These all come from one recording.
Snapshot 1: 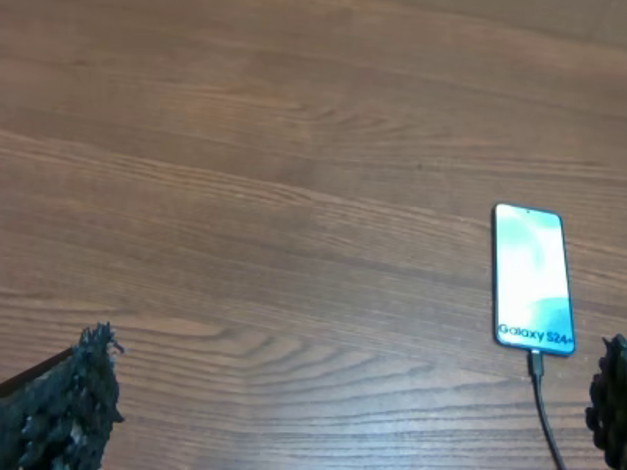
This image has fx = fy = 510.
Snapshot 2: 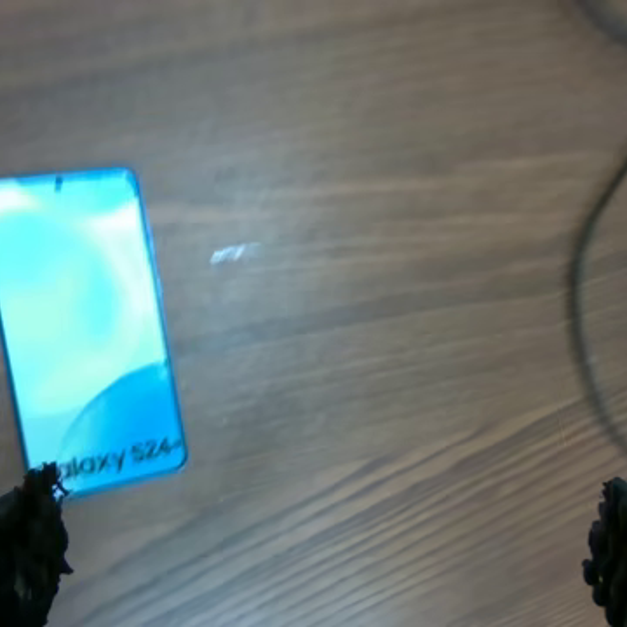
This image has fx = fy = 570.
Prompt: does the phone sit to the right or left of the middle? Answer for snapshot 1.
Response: right

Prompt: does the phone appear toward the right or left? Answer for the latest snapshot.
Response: left

